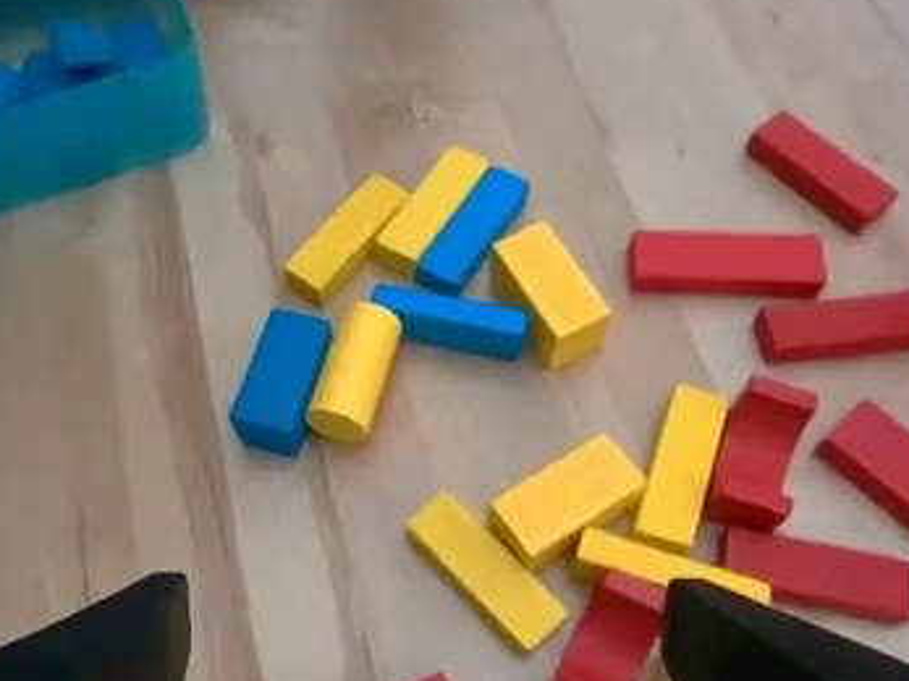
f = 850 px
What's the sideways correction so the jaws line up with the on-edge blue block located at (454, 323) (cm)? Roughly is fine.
For the on-edge blue block located at (454, 323): 4 centimetres right.

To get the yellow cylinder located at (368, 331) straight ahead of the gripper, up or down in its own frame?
In the gripper frame, pointing straight at the yellow cylinder located at (368, 331) requires the gripper to move down.

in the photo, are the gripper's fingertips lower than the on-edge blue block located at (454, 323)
Yes.

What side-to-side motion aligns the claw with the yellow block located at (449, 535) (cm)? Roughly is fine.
3 centimetres right, roughly.

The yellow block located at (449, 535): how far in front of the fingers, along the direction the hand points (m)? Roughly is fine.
Roughly 0.24 metres ahead of the tips.

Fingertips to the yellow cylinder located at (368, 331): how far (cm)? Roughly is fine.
I estimate 30 centimetres.

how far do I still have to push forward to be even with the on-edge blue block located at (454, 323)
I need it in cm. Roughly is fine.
Estimated 30 centimetres.

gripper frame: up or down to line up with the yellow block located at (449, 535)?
In the end effector's frame, pointing straight at the yellow block located at (449, 535) requires the gripper to move down.

